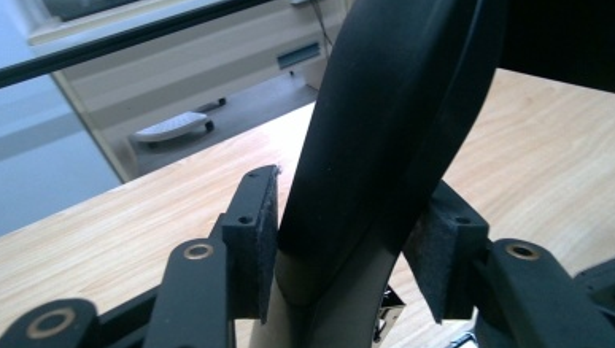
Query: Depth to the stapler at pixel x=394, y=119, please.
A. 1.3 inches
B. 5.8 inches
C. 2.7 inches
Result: C
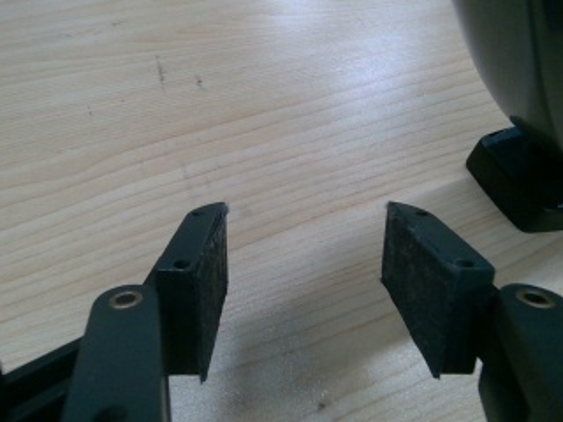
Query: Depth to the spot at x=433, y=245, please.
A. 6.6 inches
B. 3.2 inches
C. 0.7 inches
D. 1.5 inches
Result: B
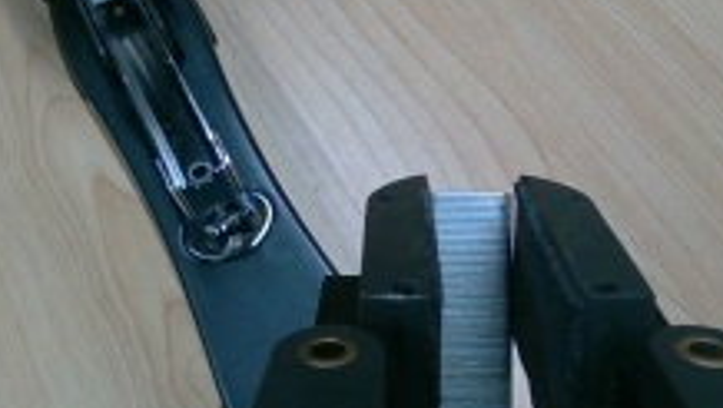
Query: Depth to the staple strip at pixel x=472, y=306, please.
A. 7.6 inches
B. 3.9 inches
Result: B
